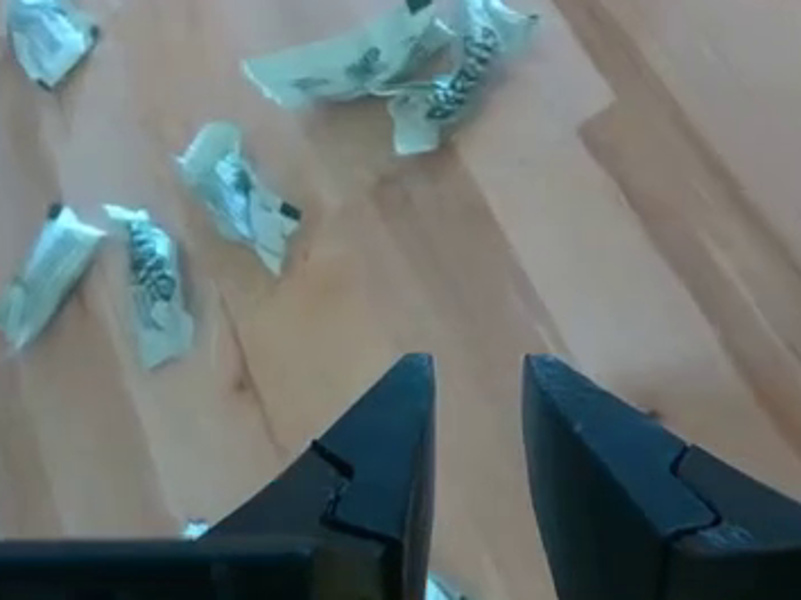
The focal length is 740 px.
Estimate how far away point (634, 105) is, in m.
0.189
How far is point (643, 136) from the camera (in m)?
0.187
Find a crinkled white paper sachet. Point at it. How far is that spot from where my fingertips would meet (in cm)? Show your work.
Where the fingertips would meet: pixel (495, 392), depth ≈ 10.9 cm
Crinkled white paper sachet: pixel (62, 252), depth ≈ 25.0 cm
Forward = object depth - fingertip depth = 25.0 - 10.9 = 14.1 cm
Right of the fingertips ≈ -13.4 cm
Down from the fingertips ≈ -2.3 cm
Straight-line distance = √(forward² + right² + down²) = √(14.1² + (-13.4)² + (-2.3)²) = 19.6 cm
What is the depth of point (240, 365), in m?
0.224
